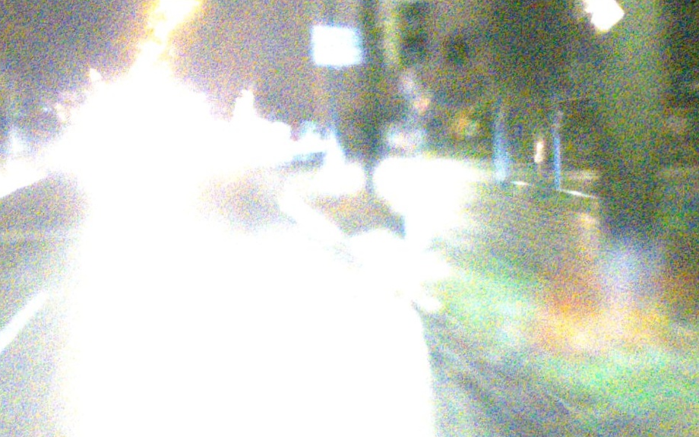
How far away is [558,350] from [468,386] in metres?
0.67

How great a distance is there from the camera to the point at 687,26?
7977 millimetres

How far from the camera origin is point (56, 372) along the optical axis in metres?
7.51

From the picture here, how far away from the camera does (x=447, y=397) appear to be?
723 centimetres

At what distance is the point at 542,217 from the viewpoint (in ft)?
27.2

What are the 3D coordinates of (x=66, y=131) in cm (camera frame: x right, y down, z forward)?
(-1621, -470, 6908)

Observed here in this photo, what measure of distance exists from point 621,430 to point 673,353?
1.05 m

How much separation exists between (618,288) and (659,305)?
0.27m

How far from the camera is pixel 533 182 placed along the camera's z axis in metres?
24.4

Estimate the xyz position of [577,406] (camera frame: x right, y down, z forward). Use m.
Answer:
(1.22, 0.97, 6.91)

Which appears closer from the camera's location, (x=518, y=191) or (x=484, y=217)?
(x=484, y=217)

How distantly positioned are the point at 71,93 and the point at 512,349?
6363cm

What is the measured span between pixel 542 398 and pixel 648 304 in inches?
47.5

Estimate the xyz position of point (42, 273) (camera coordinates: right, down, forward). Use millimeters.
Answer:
(-3145, 545, 12439)

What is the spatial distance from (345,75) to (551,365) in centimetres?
1784

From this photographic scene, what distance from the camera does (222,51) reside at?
2489cm

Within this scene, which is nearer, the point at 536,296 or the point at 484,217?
the point at 536,296

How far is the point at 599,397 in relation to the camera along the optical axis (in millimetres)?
6906

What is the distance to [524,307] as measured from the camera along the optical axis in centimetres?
927

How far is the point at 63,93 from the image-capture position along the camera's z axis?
69.0 metres

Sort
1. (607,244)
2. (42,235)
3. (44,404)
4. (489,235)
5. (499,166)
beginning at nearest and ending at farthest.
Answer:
(44,404) < (607,244) < (489,235) < (42,235) < (499,166)

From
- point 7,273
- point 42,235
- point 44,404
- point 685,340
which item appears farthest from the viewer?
point 42,235
